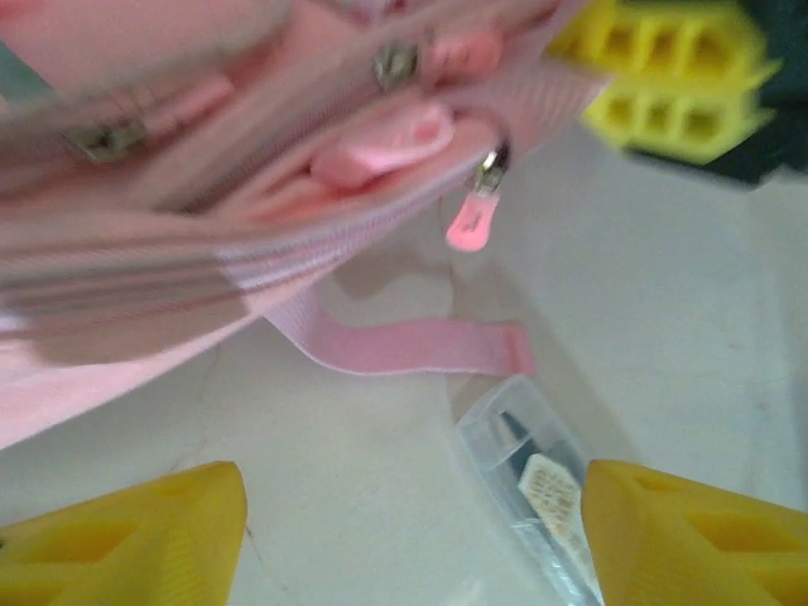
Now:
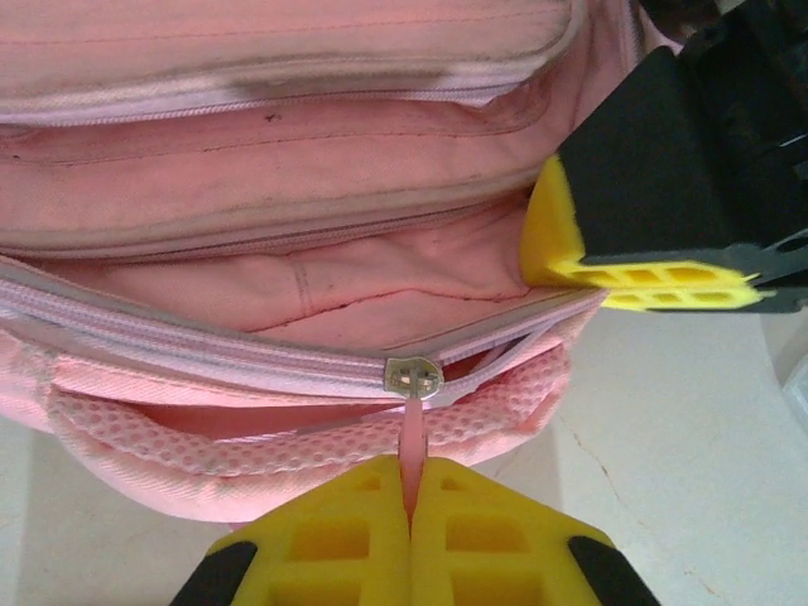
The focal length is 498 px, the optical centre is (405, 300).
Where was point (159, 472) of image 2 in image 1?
out of view
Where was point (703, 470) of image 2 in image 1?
[372, 525]
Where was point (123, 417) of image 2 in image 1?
out of view
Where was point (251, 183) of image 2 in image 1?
out of view
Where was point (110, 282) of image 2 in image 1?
out of view
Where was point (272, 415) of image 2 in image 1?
out of view
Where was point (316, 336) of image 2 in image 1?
out of view
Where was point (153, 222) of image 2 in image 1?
out of view
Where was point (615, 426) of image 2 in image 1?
[276, 482]
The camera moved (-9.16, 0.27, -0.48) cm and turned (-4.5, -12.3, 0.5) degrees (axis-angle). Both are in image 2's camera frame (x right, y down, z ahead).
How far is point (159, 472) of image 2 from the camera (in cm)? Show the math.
In image 1: out of view, so can't triangulate
Depth by eye ≈ 12.8 cm
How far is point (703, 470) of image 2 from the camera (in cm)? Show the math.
In image 1: (372, 525)
Lens distortion: small
Corrected for the turn = (372, 525) rotated by (4.5, 12.3, -0.5) degrees = (481, 481)
Parallax in x = 481 − 703 = -222 px
Pixels from centre = 481 − 405 = 76 px
Depth = (focal length × move right − pixels from centre × move ahead) ÷ parallax = (498 × (-9.16) − 76 × (-0.48)) ÷ (-222) = (-4561.68 − (-36.48)) ÷ (-222) = -4525.2 ÷ (-222) = 20.4 cm
